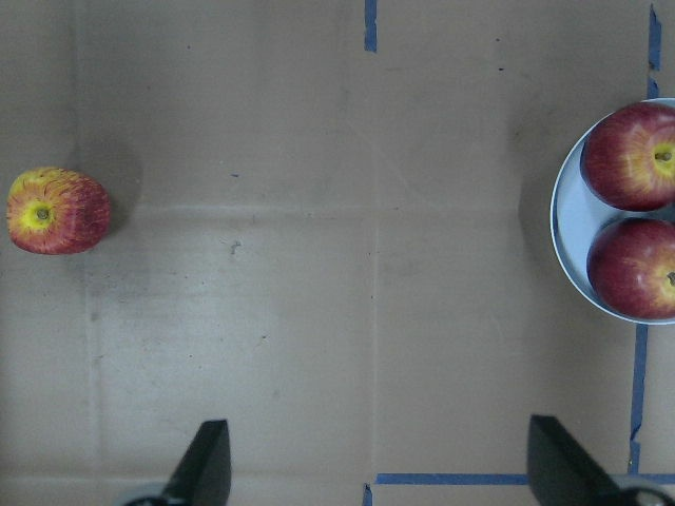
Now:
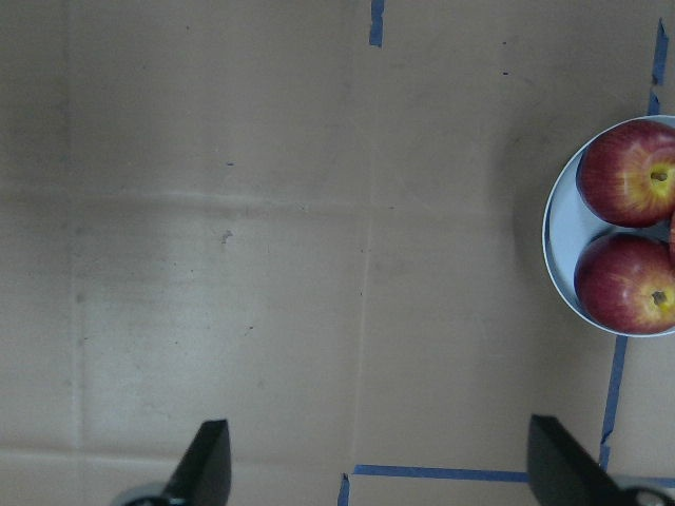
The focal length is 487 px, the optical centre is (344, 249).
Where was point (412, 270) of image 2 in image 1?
[422, 270]
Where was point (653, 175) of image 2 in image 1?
[657, 155]
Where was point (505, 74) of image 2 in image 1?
[501, 70]
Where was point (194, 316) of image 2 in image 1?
[207, 329]
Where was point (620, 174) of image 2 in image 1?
[623, 156]
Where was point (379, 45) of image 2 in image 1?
[374, 51]
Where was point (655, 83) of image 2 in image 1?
[652, 68]
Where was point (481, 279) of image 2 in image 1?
[492, 275]
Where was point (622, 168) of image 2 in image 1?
[625, 150]
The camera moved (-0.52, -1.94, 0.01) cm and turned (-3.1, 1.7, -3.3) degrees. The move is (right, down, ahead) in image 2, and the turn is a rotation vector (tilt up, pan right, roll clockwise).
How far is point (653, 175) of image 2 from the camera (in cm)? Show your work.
In image 1: (657, 155)
Lens distortion: small
Corrected for the turn = (657, 155) rotated by (3.1, -1.7, 3.3) degrees = (646, 147)
Parallax in y = 147 − 175 = -28 px
Pixels from centre = 147 − 249 = -102 px
Depth = (focal length × move down − pixels from centre × move ahead) ÷ parallax = (487 × (-1.94) − (-102) × 0.01) ÷ (-28) = (-944.78 − (-1.02)) ÷ (-28) = -943.76 ÷ (-28) = 33.7 cm
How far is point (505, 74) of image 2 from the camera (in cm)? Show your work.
In image 1: (501, 70)
Lens distortion: small
Corrected for the turn = (501, 70) rotated by (3.1, -1.7, 3.3) degrees = (499, 50)
Parallax in y = 50 − 74 = -24 px
Pixels from centre = 50 − 249 = -199 px
Depth = (focal length × move down − pixels from centre × move ahead) ÷ parallax = (487 × (-1.94) − (-199) × 0.01) ÷ (-24) = (-944.78 − (-1.99)) ÷ (-24) = -942.79 ÷ (-24) = 39.3 cm
